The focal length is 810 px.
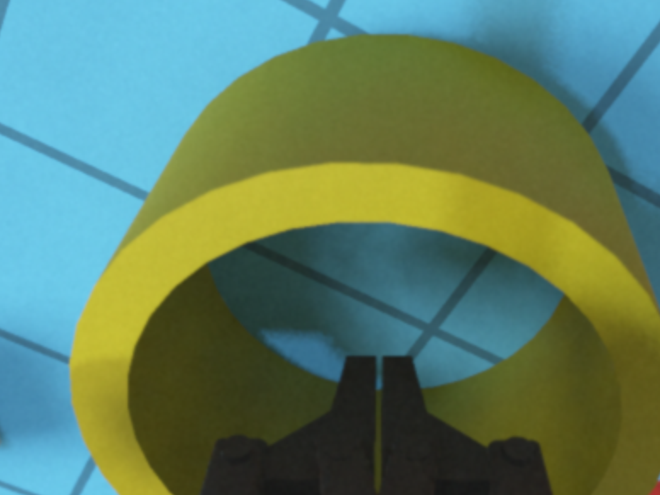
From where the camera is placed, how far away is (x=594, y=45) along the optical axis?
137 mm

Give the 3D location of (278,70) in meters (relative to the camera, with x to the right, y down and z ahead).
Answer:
(-0.009, -0.030, 0.137)

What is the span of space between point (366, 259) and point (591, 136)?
2.02 inches

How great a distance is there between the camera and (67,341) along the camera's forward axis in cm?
18.9

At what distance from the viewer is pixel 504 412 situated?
16.7 centimetres

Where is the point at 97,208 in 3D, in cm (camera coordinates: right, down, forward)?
(-4.6, -0.8, 16.8)

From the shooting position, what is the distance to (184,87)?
0.151 meters

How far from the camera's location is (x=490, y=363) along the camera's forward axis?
0.180 m

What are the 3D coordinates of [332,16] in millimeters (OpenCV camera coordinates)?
(1, -40, 140)

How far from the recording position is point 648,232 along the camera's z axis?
0.514ft

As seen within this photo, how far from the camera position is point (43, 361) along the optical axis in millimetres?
193

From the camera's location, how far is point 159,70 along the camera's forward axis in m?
0.149

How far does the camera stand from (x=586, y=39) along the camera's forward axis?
5.38 inches
